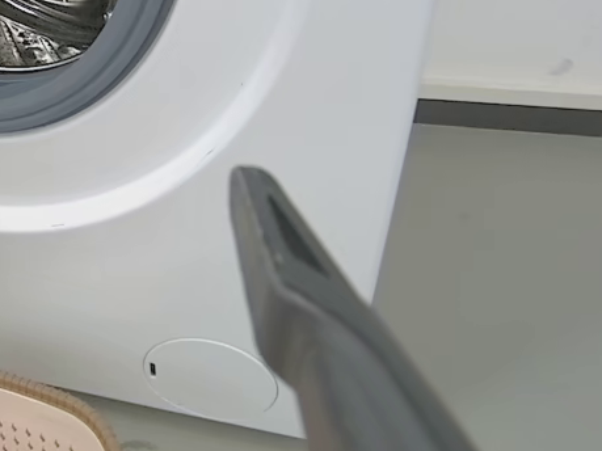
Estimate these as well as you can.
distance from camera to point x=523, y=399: 734 mm
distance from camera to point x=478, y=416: 702 mm
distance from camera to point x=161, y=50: 398 mm
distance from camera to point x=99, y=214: 465 mm
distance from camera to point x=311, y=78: 386 mm
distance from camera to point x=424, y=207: 940 mm
